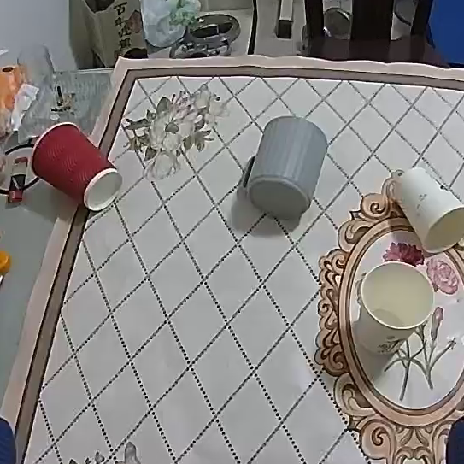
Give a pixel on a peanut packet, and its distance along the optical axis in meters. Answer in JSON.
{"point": null, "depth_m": null}

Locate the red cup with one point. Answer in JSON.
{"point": [75, 173]}

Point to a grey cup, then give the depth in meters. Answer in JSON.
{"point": [287, 165], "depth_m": 0.59}

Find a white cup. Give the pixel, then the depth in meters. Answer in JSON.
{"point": [435, 208], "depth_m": 0.56}

